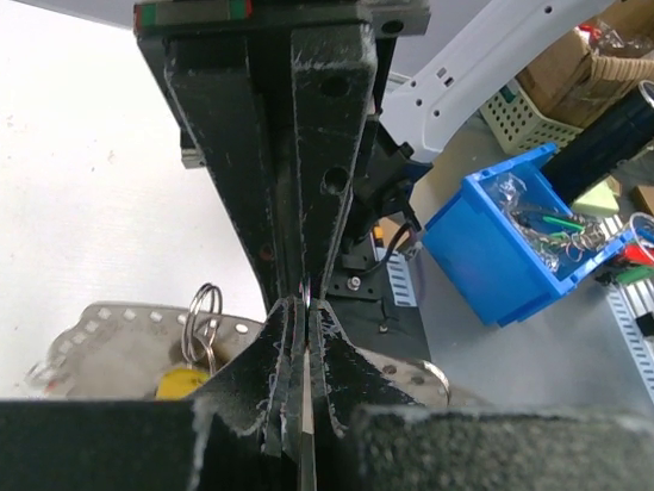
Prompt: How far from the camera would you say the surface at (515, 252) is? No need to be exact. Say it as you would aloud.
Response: Twenty-one inches.

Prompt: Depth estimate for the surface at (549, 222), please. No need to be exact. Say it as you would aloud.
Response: Twenty-six inches.

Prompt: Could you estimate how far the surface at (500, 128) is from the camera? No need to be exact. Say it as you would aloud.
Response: Thirty-one inches.

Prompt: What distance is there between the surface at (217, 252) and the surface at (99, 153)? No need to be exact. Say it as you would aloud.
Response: Six inches.

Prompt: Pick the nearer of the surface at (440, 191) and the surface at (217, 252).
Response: The surface at (217, 252).

